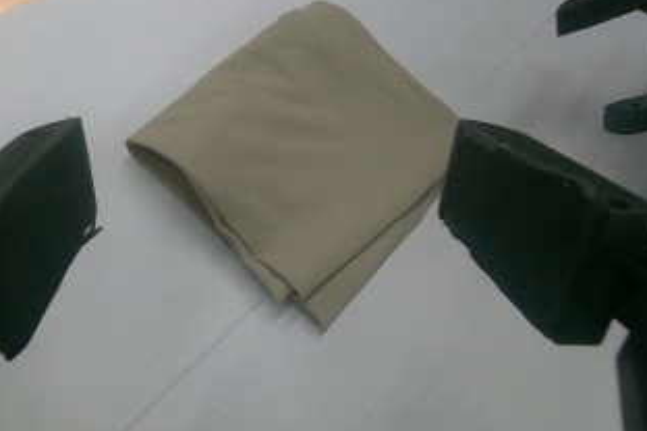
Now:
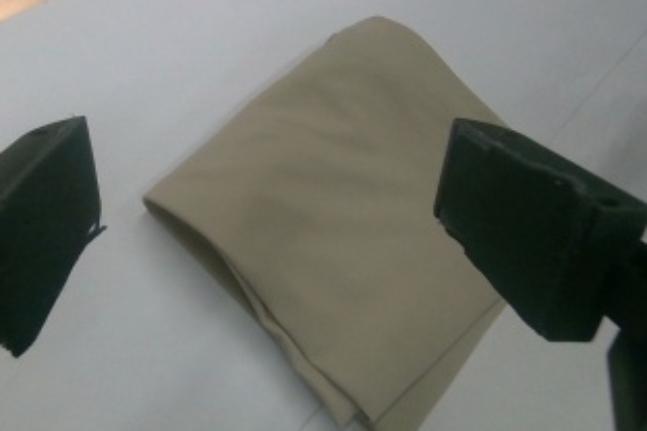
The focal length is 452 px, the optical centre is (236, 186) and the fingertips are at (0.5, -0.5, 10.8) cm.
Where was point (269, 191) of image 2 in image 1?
[230, 134]
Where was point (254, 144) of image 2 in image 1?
[217, 98]
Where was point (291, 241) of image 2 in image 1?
[244, 169]
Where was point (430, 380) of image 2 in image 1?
[353, 269]
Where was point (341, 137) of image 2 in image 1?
[288, 94]
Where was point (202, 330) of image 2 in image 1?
[172, 241]
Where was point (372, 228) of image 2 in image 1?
[311, 161]
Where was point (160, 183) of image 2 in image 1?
[141, 129]
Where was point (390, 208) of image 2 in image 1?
[327, 146]
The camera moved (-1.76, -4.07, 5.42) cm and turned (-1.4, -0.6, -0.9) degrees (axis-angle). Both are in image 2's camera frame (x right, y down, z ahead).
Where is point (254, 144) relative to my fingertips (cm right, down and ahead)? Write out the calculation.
Match in image 1: (217, 98)
Lens distortion: small
Without the rotation = (217, 98) rotated by (1.4, 0.6, 0.9) degrees = (223, 86)
Parallax in y = 86 - 144 = -58 px
Pixels from centre = 86 - 186 = -100 px
Depth = (focal length · move down - pixels from centre · move ahead) / parallax = (452 · (-4.07) - (-100) · 5.42) / (-58) = (-1839.64 - (-542)) / (-58) = -1297.64 / (-58) = 22.4 cm
Right of the camera = (x - centre x) · depth / focal length = (254 - 236) · 22.4 / 452 = 0.9 cm
Down from the camera = (y - centre y) · depth / focal length = (144 - 186) · 22.4 / 452 = -2.1 cm
From the fingertips = (right, down, depth) - fingertips = (0.9, -2.1, 22.4) - (0.5, -0.5, 10.8) = (0.4, -1.6, 11.6) cm
Between the fingers? no
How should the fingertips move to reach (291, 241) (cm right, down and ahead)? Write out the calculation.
Match in image 1: (244, 169)
Lens distortion: small
Without the rotation = (244, 169) rotated by (1.4, 0.6, 0.9) degrees = (249, 158)
Parallax in y = 158 - 241 = -83 px
Pixels from centre = 158 - 186 = -28 px
Depth = (focal length · move down - pixels from centre · move ahead) / parallax = (452 · (-4.07) - (-28) · 5.42) / (-83) = (-1839.64 - (-151.76)) / (-83) = -1687.88 / (-83) = 20.3 cm
Right of the camera = (x - centre x) · depth / focal length = (291 - 236) · 20.3 / 452 = 2.5 cm
Down from the camera = (y - centre y) · depth / focal length = (241 - 186) · 20.3 / 452 = 2.5 cm
From the fingertips = (right, down, depth) - fingertips = (2.5, 2.5, 20.3) - (0.5, -0.5, 10.8) = (2.0, 3.0, 9.5) cm
Between the fingers? no
